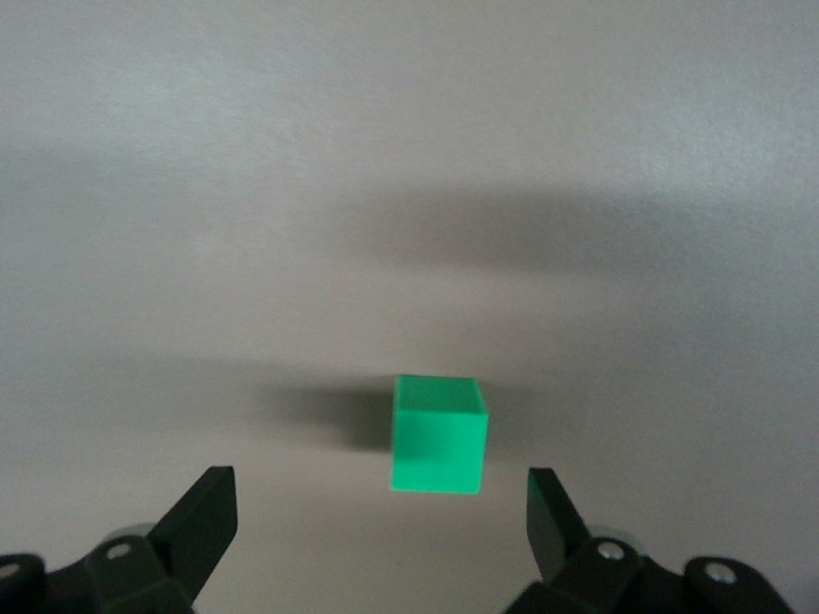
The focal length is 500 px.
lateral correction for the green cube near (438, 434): right
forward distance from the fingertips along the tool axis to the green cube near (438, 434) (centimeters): 1.0
